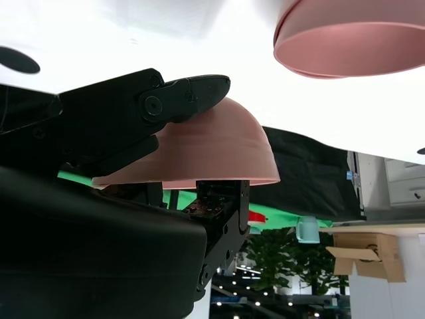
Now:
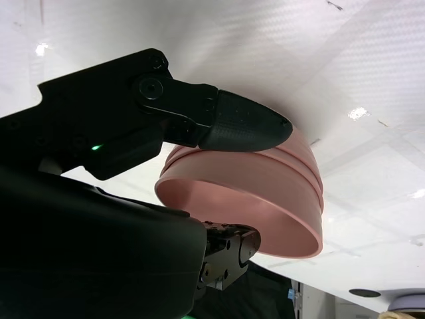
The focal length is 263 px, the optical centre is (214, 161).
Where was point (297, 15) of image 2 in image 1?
out of view
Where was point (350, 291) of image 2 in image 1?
[418, 152]
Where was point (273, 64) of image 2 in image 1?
out of view
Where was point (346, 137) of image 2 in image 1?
out of view
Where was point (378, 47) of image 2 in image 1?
out of view
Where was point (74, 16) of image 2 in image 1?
out of view
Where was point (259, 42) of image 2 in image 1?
out of view
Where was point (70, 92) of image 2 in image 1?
on the gripper
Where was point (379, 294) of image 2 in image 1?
out of view
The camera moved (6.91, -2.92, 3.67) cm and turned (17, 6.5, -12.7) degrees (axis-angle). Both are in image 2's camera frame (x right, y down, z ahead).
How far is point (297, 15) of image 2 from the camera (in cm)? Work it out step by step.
Same point in image 1: out of view, so can't triangulate
Depth ≈ 15.6 cm
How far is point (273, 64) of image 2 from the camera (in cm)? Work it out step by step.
Same point in image 1: out of view, so can't triangulate
Depth ≈ 18.6 cm
